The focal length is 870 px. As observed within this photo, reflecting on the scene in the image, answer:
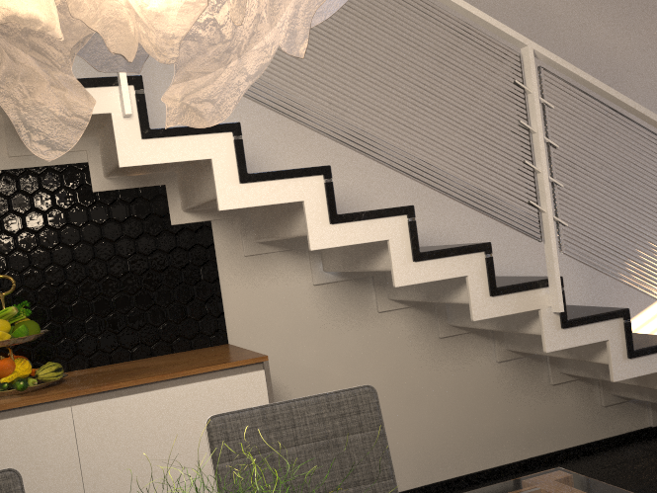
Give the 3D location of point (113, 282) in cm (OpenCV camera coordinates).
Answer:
(-88, 15, 360)

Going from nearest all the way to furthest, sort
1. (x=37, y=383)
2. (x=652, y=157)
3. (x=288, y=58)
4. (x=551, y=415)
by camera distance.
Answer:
(x=288, y=58), (x=37, y=383), (x=652, y=157), (x=551, y=415)

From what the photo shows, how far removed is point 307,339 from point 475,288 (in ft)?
3.24

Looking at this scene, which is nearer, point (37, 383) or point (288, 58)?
point (288, 58)

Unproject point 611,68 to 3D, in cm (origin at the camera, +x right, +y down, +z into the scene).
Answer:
(146, -92, 452)

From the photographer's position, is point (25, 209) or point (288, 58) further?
point (25, 209)

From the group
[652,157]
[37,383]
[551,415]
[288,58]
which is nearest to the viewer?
[288,58]

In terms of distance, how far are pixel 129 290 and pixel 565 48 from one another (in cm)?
247

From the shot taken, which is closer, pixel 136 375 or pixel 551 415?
pixel 136 375

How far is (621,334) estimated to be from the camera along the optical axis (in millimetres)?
3410

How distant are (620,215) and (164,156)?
5.74 ft

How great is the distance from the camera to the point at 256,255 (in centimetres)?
383

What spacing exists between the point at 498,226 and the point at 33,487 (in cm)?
243

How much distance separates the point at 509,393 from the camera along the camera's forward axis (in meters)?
4.25

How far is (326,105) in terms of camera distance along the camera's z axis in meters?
2.95

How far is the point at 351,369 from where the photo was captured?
397 centimetres

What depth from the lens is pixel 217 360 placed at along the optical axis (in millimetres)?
3269

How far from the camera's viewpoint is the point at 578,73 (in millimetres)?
3289

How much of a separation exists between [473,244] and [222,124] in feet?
3.29

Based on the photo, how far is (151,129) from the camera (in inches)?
110

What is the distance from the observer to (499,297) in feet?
10.6

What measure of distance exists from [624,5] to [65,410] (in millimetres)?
3423

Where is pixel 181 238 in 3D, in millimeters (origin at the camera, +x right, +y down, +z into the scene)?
(-618, -32, 3707)
